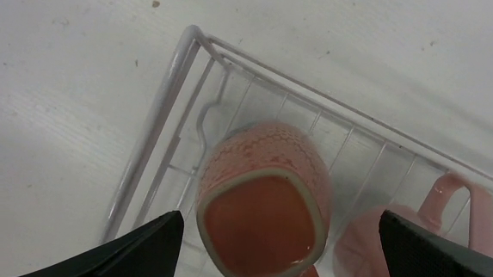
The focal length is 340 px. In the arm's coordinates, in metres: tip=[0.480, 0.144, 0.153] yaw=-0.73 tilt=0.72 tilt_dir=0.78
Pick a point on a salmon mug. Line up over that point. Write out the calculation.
Salmon mug: at (264, 193)
Going straight down, the gripper lands at: (279, 209)
Offset right in the picture ≈ -0.006 m
Offset up in the picture ≈ 0.010 m
Picture right, in the arm's axes = (cos(yaw), sin(yaw)) = (cos(-0.73), sin(-0.73)) = (0.745, -0.667)
Picture up, in the arm's axes = (-sin(yaw), cos(yaw)) = (0.667, 0.745)
Move = offset right * picture right + offset up * picture up = -0.006 * (0.745, -0.667) + 0.010 * (0.667, 0.745) = (0.002, 0.011) m
Goal = tip + move = (0.480, 0.144) + (0.002, 0.011) = (0.482, 0.155) m
Length of the move = sqrt(0.002^2 + 0.011^2) = 0.011 m
Lined up already (within 0.02 m)? 0.011 < 0.02, so yes
